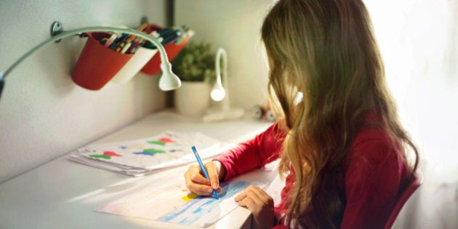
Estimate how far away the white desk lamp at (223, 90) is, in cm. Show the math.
Opposite edges: (222, 47), (206, 122)
Physical size ~ 26.1 cm
Apparent size = sqrt((222 - 206)**2 + (122 - 47)**2) = 77 px
Focal length ~ 490 px
Distance = focal length * physical size / apparent size = 490 * 26.1 / 77 = 166.1 cm
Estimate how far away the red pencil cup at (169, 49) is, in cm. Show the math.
Opposite edges: (140, 72), (193, 31)
Physical size ~ 20.3 cm
Apparent size = sqrt((193 - 140)**2 + (72 - 31)**2) = 67 px
Distance = focal length * physical size / apparent size = 490 * 20.3 / 67 = 148.5 cm
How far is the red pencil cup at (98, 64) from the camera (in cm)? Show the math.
Opposite edges: (108, 34), (71, 75)
Physical size ~ 14.1 cm
Apparent size = sqrt((108 - 71)**2 + (75 - 34)**2) = 55 px
Distance = focal length * physical size / apparent size = 490 * 14.1 / 55 = 125.6 cm
